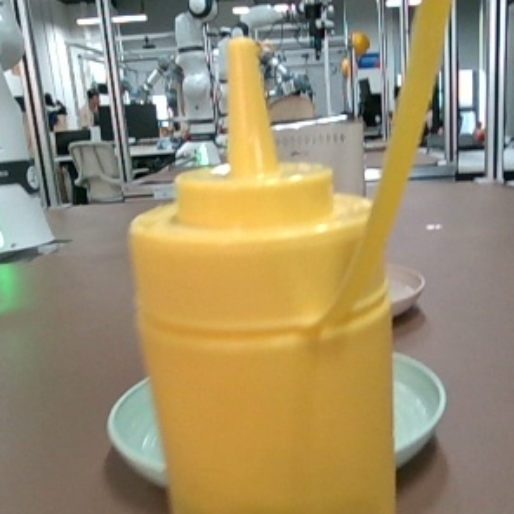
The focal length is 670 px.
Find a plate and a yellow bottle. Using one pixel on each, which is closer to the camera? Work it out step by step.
Plate: at (419, 391), depth ≈ 42.4 cm
Yellow bottle: at (273, 403), depth ≈ 14.7 cm
Depths: 14.7 < 42.4
Closer: yellow bottle
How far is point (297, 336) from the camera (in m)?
0.142
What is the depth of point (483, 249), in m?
0.913
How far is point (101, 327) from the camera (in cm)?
66.9
